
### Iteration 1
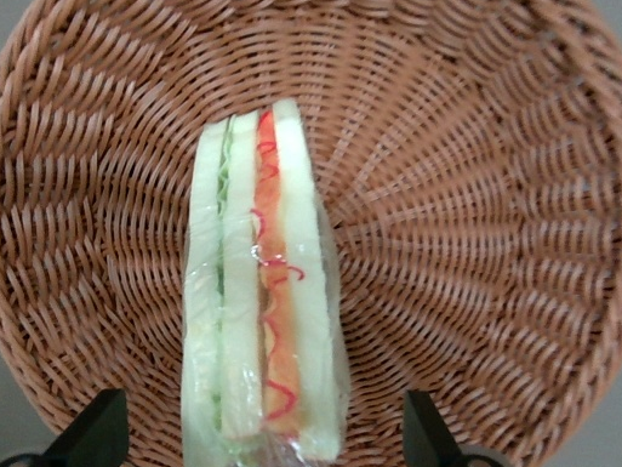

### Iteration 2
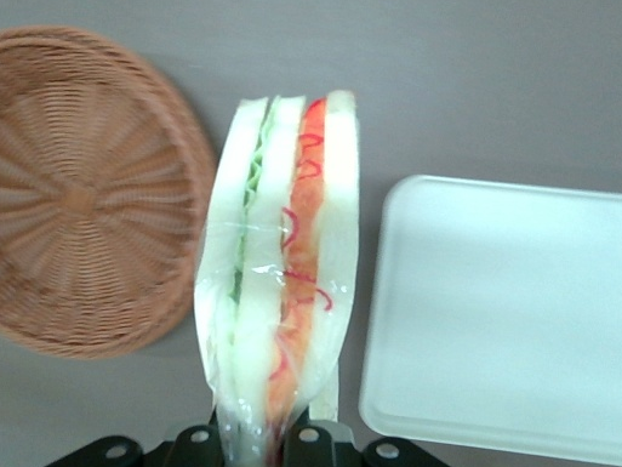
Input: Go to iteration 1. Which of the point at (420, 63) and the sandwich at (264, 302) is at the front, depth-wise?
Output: The sandwich at (264, 302).
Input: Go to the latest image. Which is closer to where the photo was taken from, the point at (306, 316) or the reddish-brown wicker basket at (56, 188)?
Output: The point at (306, 316).
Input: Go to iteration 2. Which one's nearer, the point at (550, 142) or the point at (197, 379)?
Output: The point at (550, 142).
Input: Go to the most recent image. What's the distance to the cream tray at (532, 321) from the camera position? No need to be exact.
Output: 446 mm.
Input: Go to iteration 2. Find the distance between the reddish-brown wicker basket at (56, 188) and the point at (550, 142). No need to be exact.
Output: 458 mm.
